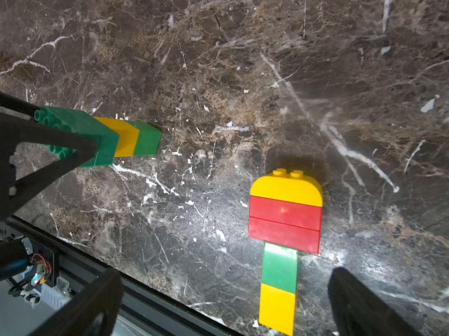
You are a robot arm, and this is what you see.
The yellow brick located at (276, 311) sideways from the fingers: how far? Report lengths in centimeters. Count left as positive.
-4.7
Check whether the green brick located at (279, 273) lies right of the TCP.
Yes
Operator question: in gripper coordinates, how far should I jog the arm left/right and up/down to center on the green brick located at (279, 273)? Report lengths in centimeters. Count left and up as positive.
-4.8, -9.1
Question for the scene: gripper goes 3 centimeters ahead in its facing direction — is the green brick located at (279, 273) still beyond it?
Yes
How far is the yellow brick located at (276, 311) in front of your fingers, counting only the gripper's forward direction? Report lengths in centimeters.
5.8
